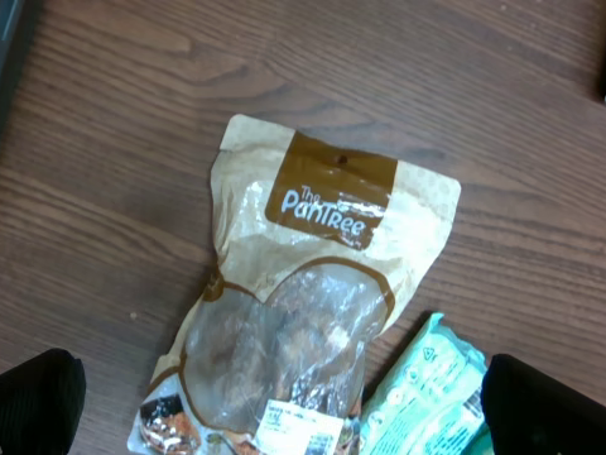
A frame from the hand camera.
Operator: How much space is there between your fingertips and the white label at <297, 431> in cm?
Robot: 17.8
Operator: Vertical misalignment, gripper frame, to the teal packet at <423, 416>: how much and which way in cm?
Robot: 15.8 down
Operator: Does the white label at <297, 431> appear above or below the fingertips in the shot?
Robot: below
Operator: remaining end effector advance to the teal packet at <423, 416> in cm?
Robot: 11.7
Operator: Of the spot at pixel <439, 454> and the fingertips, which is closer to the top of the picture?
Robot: the fingertips
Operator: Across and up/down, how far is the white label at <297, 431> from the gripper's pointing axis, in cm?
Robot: 1.2 right and 14.8 down
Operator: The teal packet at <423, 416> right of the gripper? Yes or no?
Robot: yes
